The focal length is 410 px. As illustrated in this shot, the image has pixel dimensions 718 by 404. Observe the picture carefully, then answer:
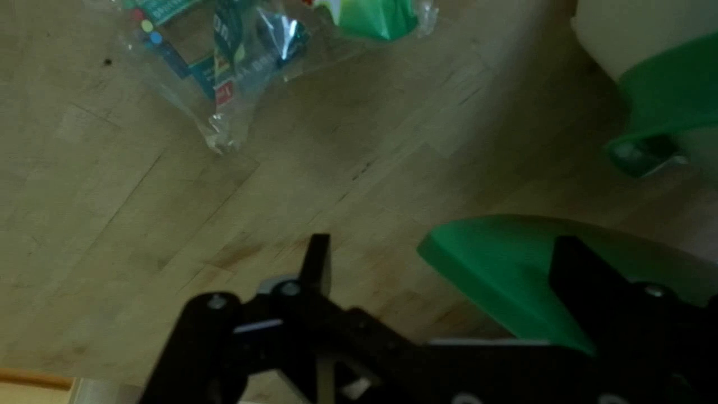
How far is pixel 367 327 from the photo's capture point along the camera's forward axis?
0.301 ft

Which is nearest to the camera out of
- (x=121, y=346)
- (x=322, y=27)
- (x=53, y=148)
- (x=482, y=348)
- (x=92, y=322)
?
(x=482, y=348)

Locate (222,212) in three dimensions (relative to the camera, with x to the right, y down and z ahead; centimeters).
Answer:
(-8.9, 0.6, 26.4)

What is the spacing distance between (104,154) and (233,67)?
10.5cm

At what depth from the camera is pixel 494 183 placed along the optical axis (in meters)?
0.293

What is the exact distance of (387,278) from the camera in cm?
35.3

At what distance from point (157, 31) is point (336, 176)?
124 mm

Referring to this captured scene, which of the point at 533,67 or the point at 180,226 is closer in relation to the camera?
the point at 533,67

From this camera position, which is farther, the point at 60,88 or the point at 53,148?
the point at 53,148

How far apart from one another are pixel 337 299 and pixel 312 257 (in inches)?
9.20

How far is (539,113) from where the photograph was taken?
25.5cm

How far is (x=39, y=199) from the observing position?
0.233 metres

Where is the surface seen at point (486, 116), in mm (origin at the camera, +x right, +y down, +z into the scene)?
(75, -52, 249)

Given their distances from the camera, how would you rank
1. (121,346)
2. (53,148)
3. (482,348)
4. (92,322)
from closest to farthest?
(482,348) → (53,148) → (92,322) → (121,346)

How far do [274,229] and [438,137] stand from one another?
12.7 centimetres

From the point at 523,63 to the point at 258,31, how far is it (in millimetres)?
146

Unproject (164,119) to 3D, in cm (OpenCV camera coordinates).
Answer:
(-10.2, -4.3, 21.2)

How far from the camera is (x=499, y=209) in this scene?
0.314 metres

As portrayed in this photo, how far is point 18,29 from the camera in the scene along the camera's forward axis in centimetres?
17.2

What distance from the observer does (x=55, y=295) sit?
11.44 inches

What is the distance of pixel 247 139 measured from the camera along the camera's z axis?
0.752 ft

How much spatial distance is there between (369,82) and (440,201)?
0.112 metres

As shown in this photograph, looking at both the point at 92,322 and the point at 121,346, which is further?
the point at 121,346
